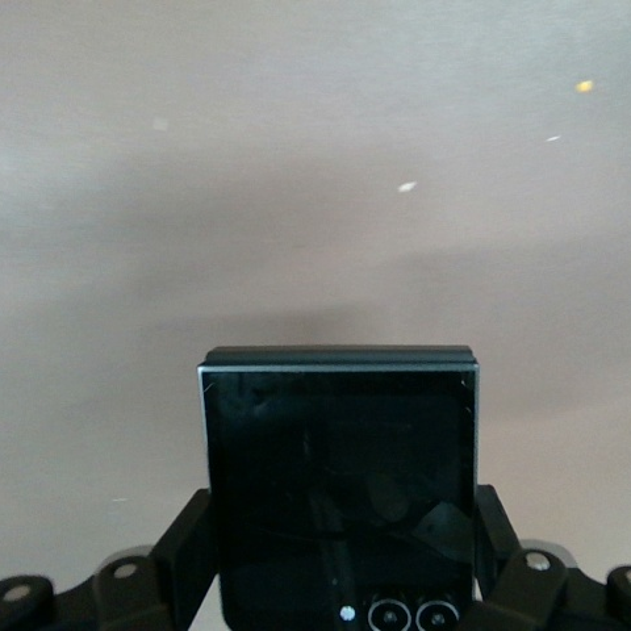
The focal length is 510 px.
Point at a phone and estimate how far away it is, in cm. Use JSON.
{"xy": [342, 447], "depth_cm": 13.2}
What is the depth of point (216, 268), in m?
0.218
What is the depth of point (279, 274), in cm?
22.1
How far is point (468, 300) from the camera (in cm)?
23.2
